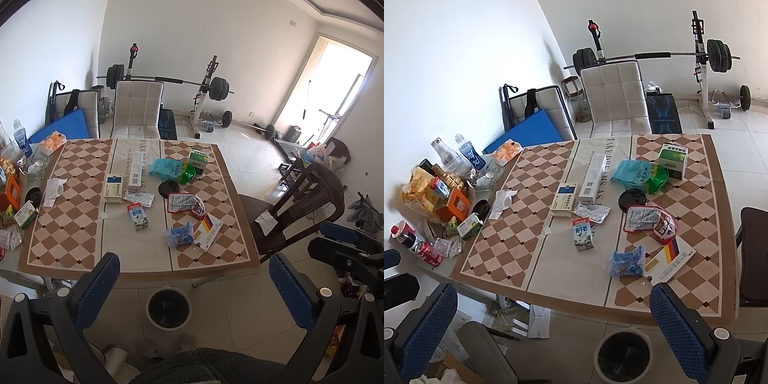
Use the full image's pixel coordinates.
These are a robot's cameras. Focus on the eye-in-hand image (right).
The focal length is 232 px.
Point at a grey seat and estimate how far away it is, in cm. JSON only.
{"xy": [477, 356], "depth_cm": 74.9}
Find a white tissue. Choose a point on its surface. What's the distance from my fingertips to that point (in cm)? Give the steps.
Where the fingertips would meet: pixel (557, 280), depth ≈ 12.9 cm
White tissue: pixel (501, 201), depth ≈ 79.5 cm
Ahead = object depth - fingertip depth = 79.5 - 12.9 = 66.6 cm
Right of the fingertips ≈ -19.0 cm
Down from the fingertips ≈ -8.9 cm
Straight-line distance = sqrt(ahead^2 + right^2 + down^2) = sqrt(66.6^2 + (-19.0)^2 + (-8.9)^2) = 69.8 cm
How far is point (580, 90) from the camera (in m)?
2.059
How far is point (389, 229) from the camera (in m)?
0.743
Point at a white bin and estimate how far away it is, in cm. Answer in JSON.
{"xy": [622, 355], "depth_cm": 91.2}
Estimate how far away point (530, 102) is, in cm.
127.9
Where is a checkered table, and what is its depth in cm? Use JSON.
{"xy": [715, 263], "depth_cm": 43.5}
